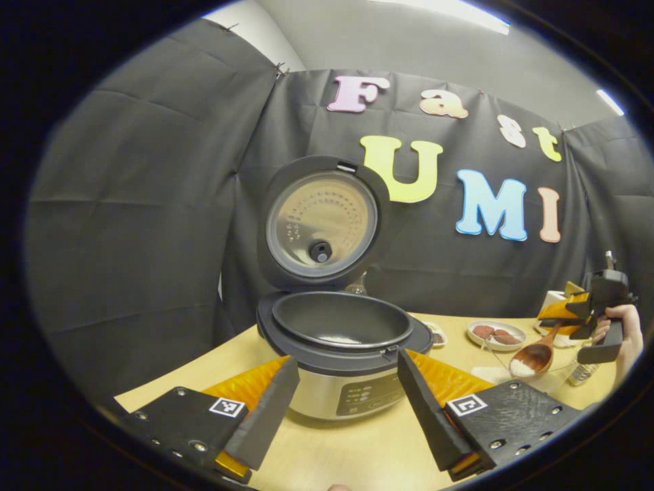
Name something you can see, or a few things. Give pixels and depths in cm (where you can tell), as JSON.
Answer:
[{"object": "rice cooker", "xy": [339, 354], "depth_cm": 20.4}, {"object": "wooden counter", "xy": [347, 449]}, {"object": "clear glass container", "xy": [548, 378]}]

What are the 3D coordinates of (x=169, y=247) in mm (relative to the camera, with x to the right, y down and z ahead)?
(-533, 6, 593)

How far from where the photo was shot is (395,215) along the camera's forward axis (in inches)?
32.03

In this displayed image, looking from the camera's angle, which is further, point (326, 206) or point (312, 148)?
point (312, 148)

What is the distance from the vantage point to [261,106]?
2.974ft

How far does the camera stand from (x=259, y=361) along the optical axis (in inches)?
14.17

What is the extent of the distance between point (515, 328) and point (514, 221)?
534 mm

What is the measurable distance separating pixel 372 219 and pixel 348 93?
0.96 metres

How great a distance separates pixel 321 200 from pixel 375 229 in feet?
0.44

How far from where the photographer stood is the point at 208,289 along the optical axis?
2.460 feet

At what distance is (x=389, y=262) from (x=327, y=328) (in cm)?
50.7

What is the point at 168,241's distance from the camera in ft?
1.94

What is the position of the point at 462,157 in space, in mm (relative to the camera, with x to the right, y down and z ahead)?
(587, -446, 750)

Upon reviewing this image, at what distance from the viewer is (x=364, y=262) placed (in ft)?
1.49

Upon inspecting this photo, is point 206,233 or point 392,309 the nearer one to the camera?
point 392,309

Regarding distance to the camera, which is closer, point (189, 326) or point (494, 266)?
point (189, 326)

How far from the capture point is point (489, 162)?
0.72 metres

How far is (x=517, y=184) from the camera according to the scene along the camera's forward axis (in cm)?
67.8
